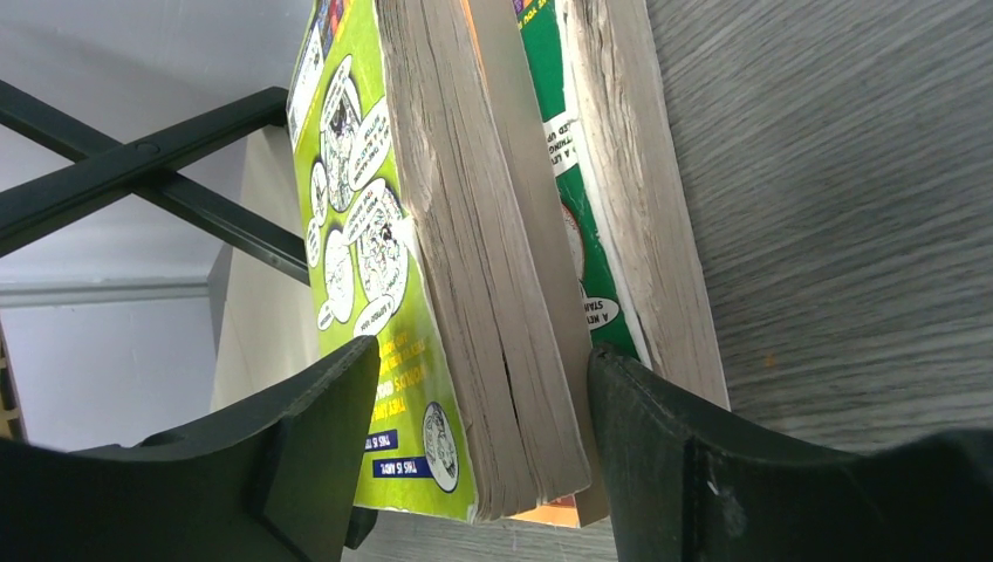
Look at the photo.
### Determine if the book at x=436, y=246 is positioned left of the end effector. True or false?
True

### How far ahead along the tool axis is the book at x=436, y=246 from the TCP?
Close to 0.007 meters.

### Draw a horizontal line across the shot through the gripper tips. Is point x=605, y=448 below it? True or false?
True.

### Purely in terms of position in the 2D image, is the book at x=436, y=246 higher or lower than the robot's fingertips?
The book at x=436, y=246 is higher in the 2D image.

